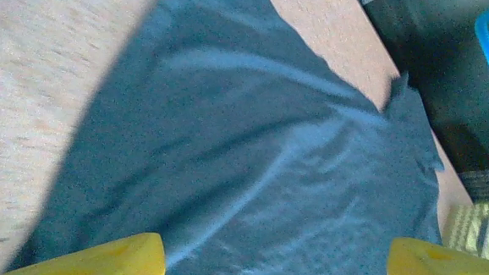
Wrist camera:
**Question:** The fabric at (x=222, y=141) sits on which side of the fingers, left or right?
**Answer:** left

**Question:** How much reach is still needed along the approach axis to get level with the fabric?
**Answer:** approximately 0.221 m

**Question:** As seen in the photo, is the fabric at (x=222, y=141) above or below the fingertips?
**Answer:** above

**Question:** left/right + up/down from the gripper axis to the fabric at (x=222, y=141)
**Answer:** left by 0.053 m, down by 0.085 m

